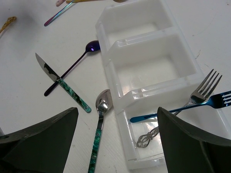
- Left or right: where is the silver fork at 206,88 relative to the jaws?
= right
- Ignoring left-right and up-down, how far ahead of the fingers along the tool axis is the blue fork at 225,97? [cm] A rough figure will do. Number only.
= 7
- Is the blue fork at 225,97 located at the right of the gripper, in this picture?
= Yes
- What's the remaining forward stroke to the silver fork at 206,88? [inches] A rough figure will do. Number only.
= 4
